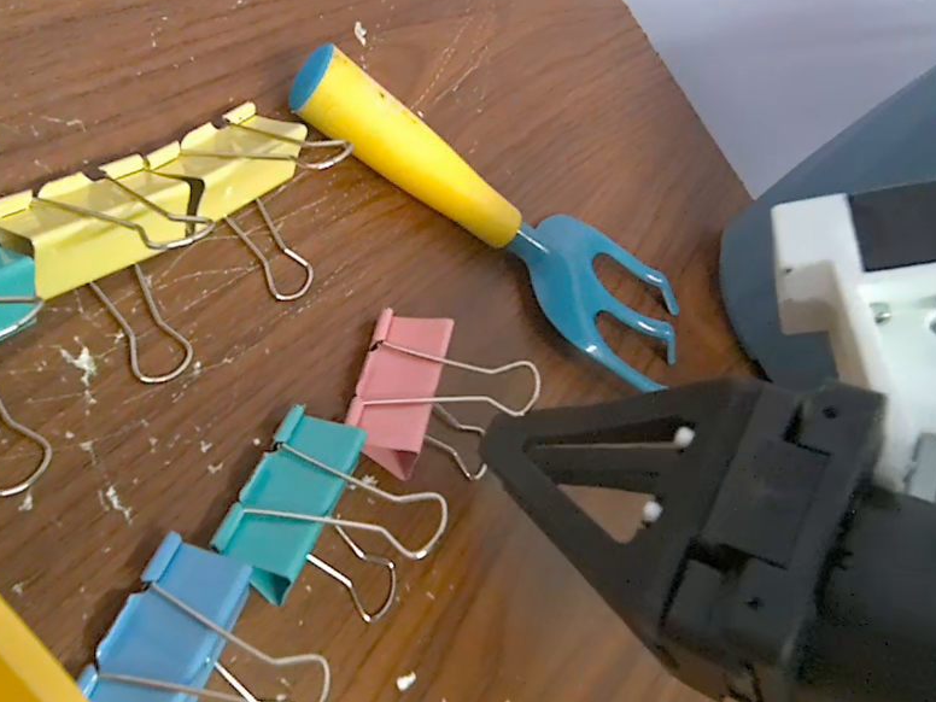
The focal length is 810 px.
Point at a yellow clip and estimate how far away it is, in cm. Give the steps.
Position in the image: (91, 224)
Edges: (17, 251), (187, 181)
Apparent span = sqrt((187 - 17)^2 + (251 - 181)^2) = 184 px
Actual span ≈ 5.3 cm
Distance from the camera = focal length * actual span / apparent span = 810 * 5.3 / 184 = 23.3 cm
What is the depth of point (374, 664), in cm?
24.2
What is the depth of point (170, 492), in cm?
22.4
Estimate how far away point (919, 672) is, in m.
0.177
